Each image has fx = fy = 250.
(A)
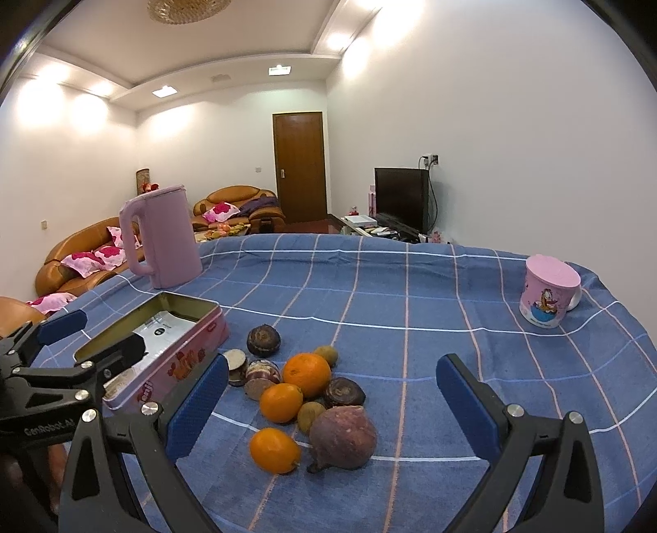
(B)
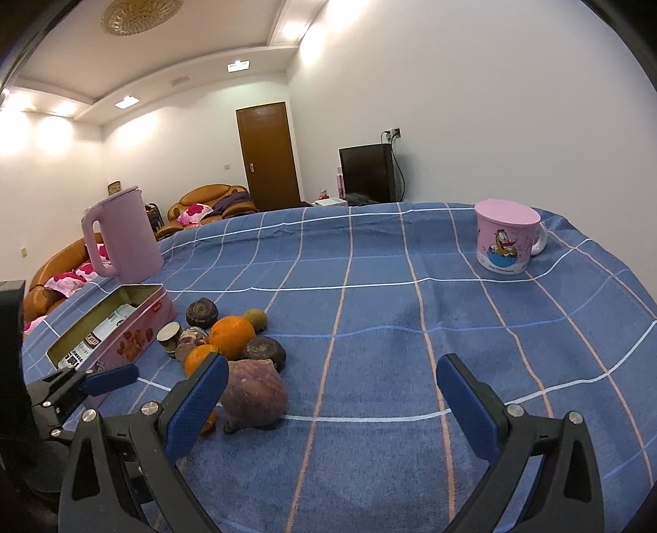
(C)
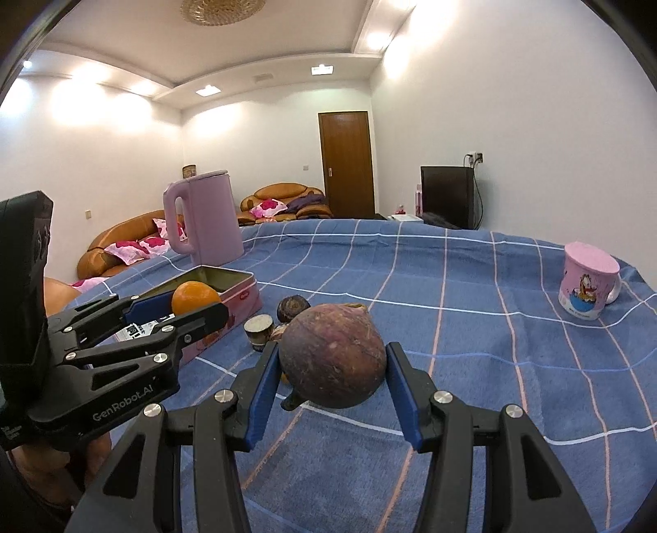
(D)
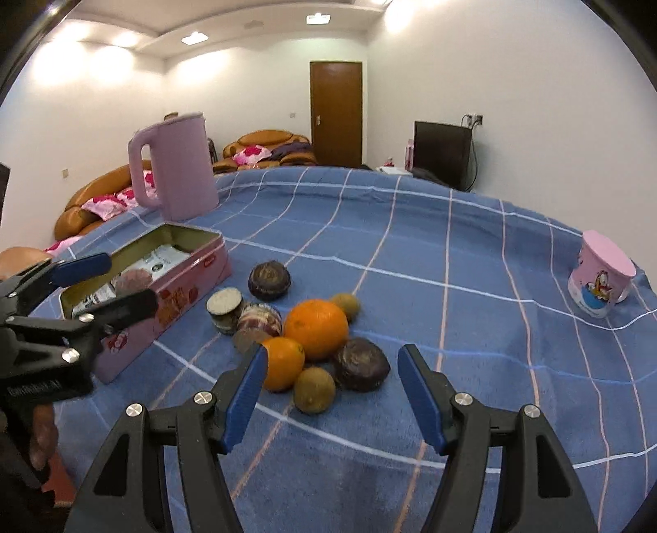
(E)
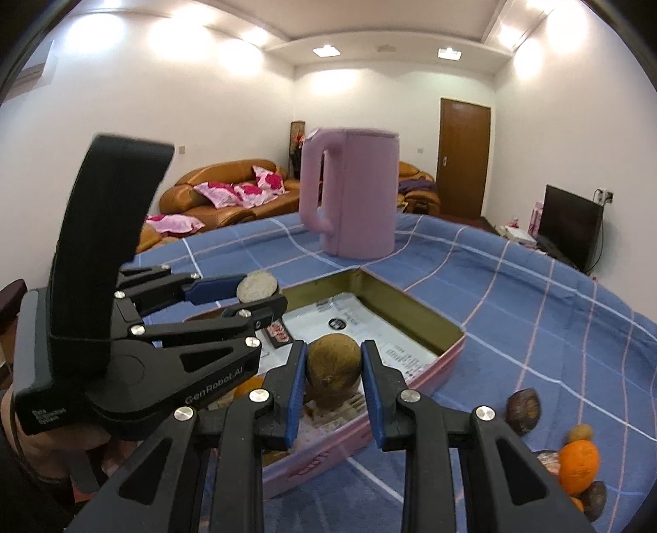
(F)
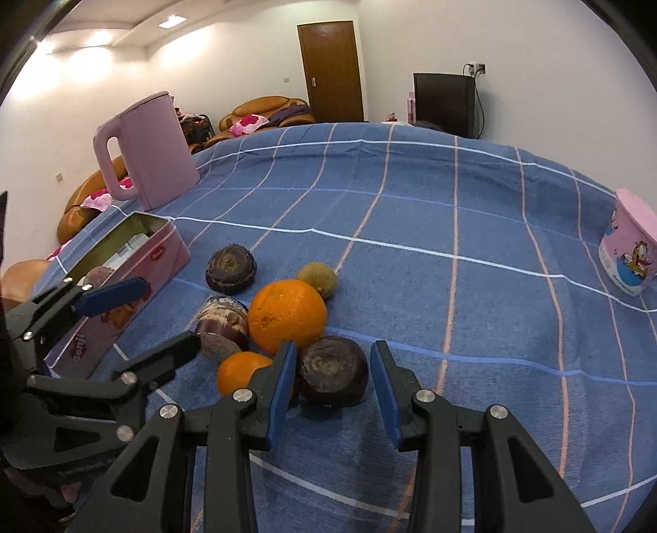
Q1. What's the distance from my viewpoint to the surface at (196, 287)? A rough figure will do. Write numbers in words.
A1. eight inches

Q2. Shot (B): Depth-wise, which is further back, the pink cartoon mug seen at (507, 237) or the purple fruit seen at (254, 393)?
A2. the pink cartoon mug

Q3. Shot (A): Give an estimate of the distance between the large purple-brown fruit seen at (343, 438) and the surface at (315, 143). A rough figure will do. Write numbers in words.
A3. one hundred eighty-two inches

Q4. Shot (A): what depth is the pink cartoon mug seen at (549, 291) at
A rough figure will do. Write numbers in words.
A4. ten inches

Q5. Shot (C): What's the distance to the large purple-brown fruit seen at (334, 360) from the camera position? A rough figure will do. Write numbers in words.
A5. four inches

